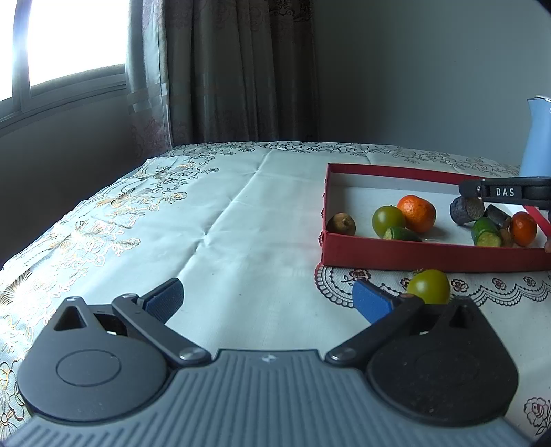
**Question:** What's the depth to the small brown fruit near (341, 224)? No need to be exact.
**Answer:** ~23 cm

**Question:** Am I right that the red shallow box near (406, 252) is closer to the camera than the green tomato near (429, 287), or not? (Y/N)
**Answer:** N

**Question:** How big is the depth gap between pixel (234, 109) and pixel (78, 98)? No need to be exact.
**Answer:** ~27 cm

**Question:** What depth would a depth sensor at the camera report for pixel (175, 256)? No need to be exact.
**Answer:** ~24 cm

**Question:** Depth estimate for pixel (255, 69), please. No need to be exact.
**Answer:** ~83 cm

